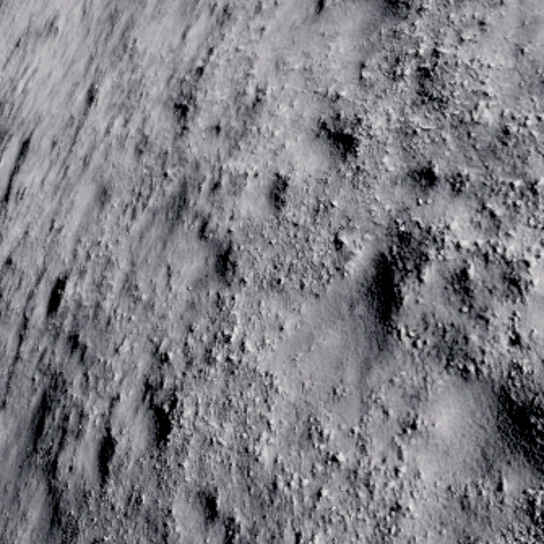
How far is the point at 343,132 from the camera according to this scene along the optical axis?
6729mm

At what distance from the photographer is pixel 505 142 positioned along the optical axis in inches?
207

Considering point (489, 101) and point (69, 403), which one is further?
point (69, 403)

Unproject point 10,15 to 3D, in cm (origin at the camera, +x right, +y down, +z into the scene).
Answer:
(-1125, -1089, 2274)

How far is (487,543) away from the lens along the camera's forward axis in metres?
3.69

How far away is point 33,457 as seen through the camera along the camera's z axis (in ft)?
24.7

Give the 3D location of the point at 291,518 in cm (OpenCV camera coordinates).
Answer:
(17, 229, 463)

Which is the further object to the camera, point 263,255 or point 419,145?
point 263,255

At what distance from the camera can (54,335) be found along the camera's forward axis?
8674 millimetres

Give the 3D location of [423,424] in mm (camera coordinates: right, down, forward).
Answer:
(1273, 1311, 4375)

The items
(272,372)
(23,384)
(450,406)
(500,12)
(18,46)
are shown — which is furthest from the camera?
(18,46)

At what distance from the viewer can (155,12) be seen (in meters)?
12.6

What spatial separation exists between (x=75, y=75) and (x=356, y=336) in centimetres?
1228

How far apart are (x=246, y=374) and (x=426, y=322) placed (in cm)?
208

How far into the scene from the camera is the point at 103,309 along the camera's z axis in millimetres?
8116

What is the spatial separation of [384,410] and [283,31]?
6586 millimetres

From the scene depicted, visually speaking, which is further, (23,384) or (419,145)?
(23,384)

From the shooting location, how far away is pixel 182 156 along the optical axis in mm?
8818

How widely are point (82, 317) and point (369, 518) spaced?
231 inches

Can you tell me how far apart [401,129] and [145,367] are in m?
4.37

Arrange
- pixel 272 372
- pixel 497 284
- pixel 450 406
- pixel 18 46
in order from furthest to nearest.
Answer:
pixel 18 46 > pixel 272 372 > pixel 497 284 > pixel 450 406

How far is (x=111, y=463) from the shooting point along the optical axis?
21.1 ft

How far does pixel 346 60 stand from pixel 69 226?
6098 mm
